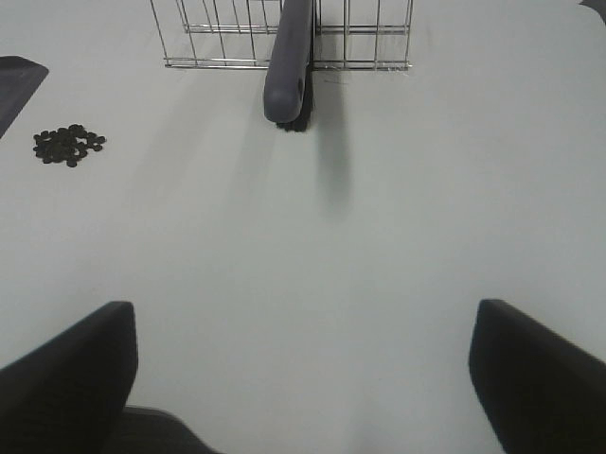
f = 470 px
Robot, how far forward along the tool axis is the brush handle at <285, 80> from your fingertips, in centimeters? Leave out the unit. 24.8
